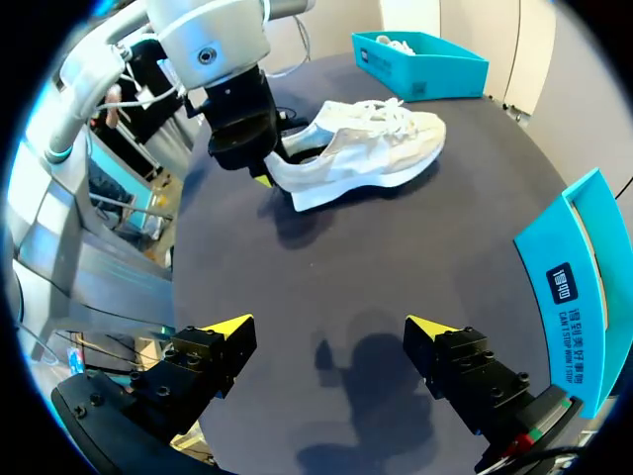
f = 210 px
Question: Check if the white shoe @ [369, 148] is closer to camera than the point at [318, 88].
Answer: yep

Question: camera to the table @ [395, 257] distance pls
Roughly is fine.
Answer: 287 millimeters

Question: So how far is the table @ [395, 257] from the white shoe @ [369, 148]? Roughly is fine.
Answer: 157 millimeters

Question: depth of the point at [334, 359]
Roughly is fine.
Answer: 250 millimeters

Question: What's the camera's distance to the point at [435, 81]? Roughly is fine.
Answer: 359 millimeters

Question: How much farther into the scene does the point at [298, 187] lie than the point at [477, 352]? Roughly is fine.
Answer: 228 millimeters

